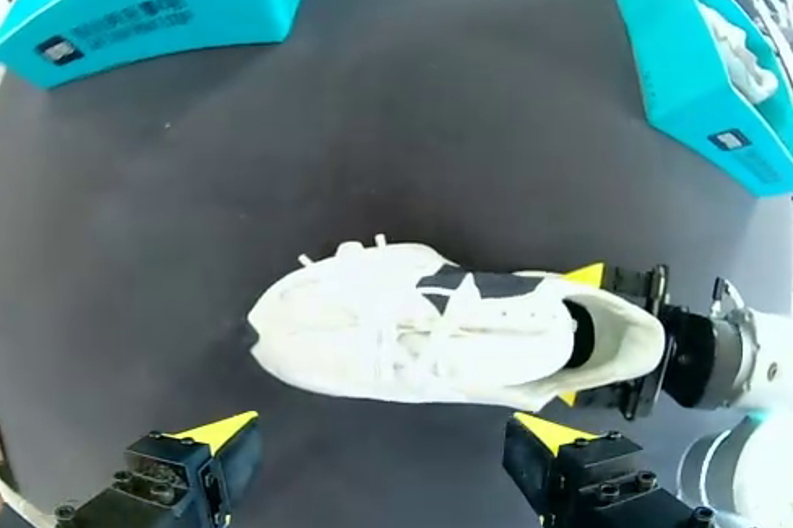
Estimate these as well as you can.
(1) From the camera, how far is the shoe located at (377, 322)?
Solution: About 20 centimeters.
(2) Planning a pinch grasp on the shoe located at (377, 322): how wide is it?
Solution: About 8 centimeters.
